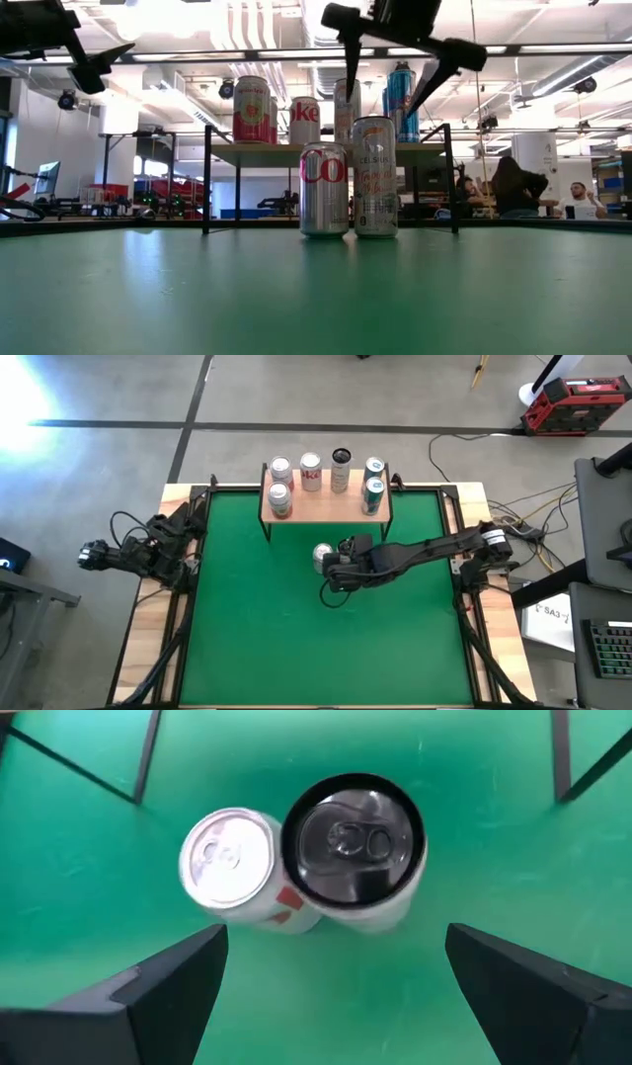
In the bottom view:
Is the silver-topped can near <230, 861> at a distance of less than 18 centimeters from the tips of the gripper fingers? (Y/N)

Y

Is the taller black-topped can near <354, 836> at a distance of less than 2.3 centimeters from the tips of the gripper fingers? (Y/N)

N

